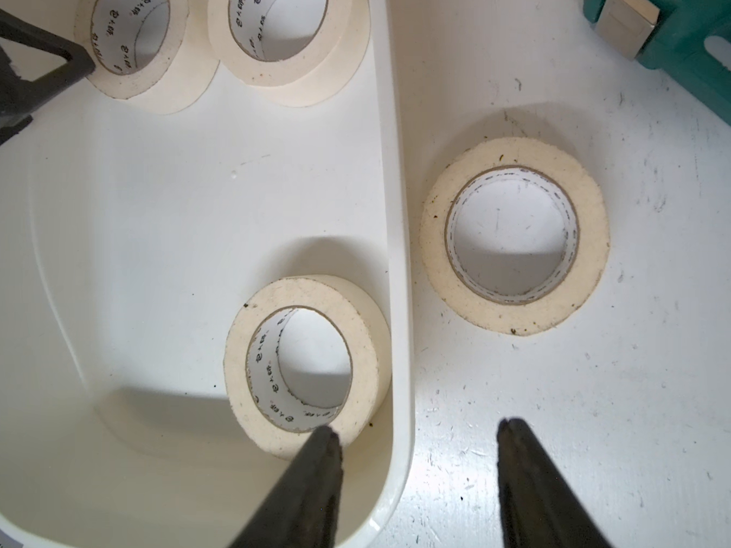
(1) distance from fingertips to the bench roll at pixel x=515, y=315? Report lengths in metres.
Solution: 0.144
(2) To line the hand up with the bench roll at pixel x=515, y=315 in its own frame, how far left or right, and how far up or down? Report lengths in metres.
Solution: right 0.063, down 0.050
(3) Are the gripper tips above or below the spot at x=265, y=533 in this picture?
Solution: above
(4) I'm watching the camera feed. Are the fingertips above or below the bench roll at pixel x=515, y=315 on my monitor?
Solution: below
